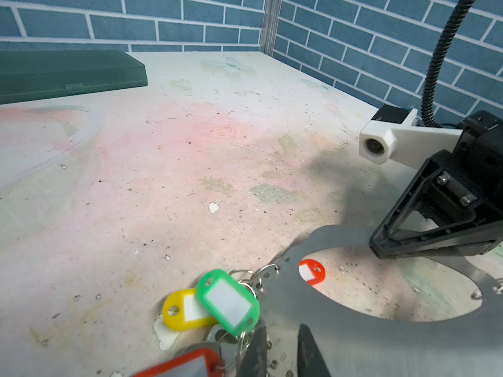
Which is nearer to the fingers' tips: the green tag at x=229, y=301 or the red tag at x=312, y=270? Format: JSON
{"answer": "green tag"}
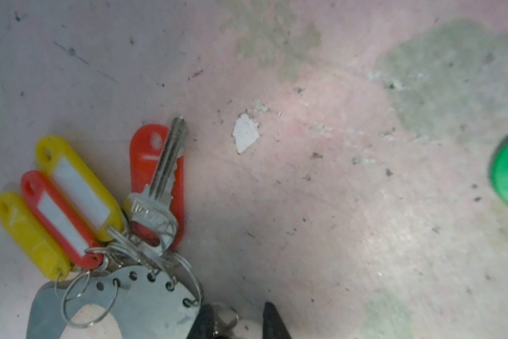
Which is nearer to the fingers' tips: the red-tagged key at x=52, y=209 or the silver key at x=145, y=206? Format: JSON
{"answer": "silver key"}
